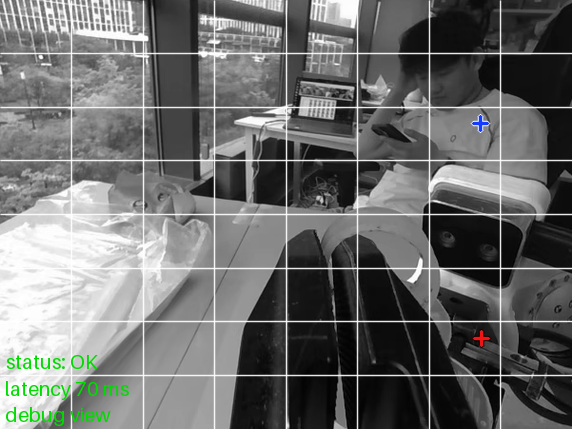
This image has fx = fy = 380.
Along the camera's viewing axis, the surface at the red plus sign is 0.169 meters out.
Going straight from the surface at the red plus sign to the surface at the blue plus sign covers 0.994 meters.
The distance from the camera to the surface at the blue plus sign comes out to 1.013 meters.
